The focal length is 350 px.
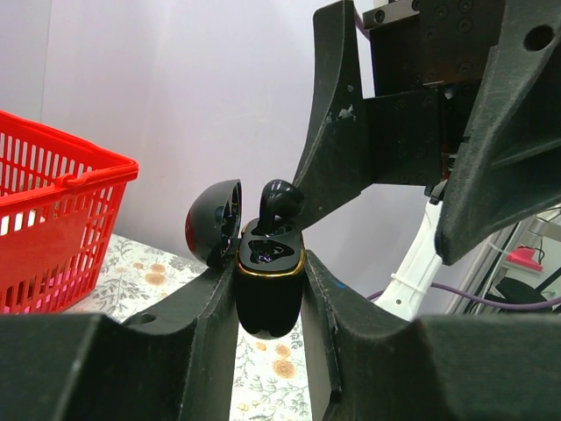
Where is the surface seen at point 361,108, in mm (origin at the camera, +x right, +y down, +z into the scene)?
(48, -57, 187)

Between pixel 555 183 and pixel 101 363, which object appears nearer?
pixel 101 363

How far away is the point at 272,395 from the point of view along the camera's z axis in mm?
504

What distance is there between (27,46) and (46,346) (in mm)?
910

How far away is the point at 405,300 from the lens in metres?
0.481

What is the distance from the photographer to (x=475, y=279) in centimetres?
74.2

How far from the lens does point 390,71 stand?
188mm

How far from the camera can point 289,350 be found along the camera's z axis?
0.605m

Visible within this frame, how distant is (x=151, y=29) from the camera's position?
684 mm

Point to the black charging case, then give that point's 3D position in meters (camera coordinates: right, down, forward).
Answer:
(269, 303), at (-0.001, 0.030, 0.116)

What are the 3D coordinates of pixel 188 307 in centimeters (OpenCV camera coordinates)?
(-2.0, 2.3, 8.3)

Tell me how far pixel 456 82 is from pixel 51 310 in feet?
1.881

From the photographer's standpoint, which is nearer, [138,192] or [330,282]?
[330,282]

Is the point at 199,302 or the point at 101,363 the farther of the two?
the point at 199,302

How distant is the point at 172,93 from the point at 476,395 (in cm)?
77.5

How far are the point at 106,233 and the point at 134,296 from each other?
0.455ft

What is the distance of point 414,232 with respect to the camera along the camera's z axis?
75.6cm

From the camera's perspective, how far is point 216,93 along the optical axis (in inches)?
27.86
